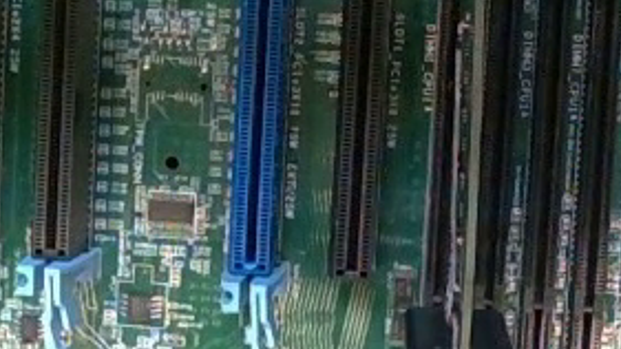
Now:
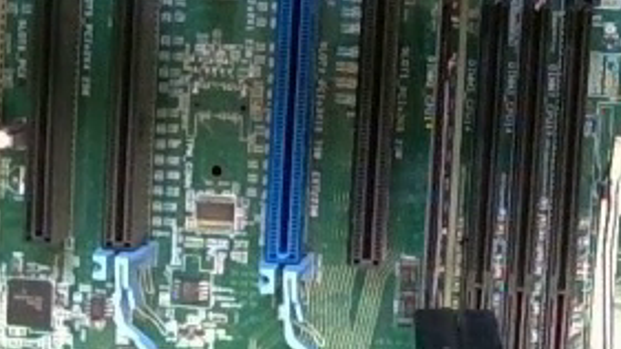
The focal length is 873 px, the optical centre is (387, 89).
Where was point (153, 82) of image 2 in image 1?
[95, 56]
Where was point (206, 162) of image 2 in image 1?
[159, 152]
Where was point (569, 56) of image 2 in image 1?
[598, 23]
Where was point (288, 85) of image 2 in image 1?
[257, 58]
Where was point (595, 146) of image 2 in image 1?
out of view
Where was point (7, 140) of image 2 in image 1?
out of view
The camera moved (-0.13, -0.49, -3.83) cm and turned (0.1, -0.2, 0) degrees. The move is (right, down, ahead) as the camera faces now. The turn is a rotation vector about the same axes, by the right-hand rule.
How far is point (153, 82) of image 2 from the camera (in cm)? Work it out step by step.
In image 1: (95, 56)
Lens distortion: small
Without the rotation = (95, 56) rotated by (-0.1, 0.2, 0) degrees = (98, 58)
Shift in x = 98 - 153 = -55 px
Pixels from centre = 98 - 387 = -289 px
Depth = (focal length * move right - pixels from centre * move ahead) / shift = (873 * (-0.13) - (-289) * (-3.83)) / (-55) = (-113.49 - 1106.87) / (-55) = -1220.36 / (-55) = 22.2 cm
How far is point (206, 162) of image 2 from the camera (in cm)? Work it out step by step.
In image 1: (159, 152)
Lens distortion: small
Without the rotation = (159, 152) rotated by (-0.1, 0.2, 0) degrees = (162, 153)
Shift in x = 162 - 206 = -44 px
Pixels from centre = 162 - 387 = -225 px
Depth = (focal length * move right - pixels from centre * move ahead) / shift = (873 * (-0.13) - (-225) * (-3.83)) / (-44) = (-113.49 - 861.75) / (-44) = -975.24 / (-44) = 22.2 cm
